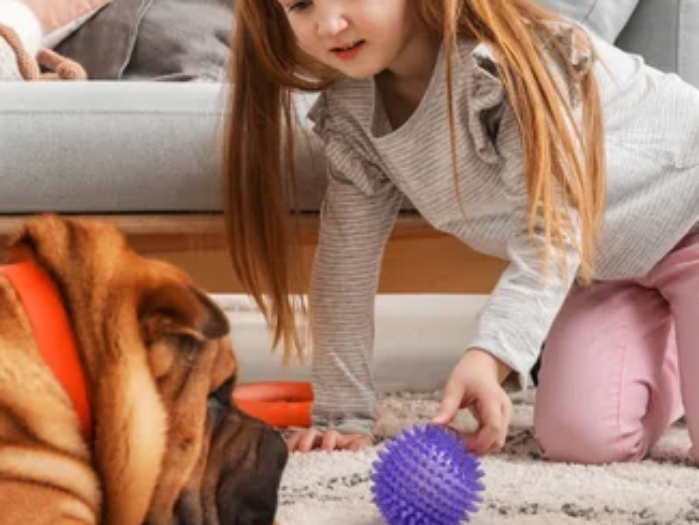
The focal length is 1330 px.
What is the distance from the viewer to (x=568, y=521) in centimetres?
160

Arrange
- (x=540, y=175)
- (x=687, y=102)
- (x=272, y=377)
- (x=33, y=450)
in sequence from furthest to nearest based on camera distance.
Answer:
(x=272, y=377)
(x=687, y=102)
(x=540, y=175)
(x=33, y=450)

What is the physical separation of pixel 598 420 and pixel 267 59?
737 millimetres

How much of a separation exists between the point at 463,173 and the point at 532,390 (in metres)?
0.89

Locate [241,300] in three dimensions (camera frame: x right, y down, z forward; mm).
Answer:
(-348, 122, 4295)

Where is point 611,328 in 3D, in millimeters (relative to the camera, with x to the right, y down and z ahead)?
(416, 104, 2142)

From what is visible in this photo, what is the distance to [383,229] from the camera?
215 centimetres

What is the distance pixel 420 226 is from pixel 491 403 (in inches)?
27.7

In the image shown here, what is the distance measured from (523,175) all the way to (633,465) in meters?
0.48

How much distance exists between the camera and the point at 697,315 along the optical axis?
205 centimetres

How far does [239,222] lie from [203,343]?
86cm

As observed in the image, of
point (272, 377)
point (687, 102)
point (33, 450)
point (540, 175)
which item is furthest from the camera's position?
point (272, 377)

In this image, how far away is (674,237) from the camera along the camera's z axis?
6.75 ft

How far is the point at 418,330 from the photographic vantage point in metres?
3.82

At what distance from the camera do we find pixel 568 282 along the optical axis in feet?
6.10

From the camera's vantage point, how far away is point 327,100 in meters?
2.11

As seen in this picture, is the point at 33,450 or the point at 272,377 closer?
the point at 33,450

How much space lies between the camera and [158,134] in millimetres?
2204

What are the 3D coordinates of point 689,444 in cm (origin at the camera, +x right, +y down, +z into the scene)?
(55, 30, 221)

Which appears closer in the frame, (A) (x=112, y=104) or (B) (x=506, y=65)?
(B) (x=506, y=65)

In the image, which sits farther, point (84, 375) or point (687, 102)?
point (687, 102)

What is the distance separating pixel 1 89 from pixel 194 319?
3.83ft

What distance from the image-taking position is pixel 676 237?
81.2 inches
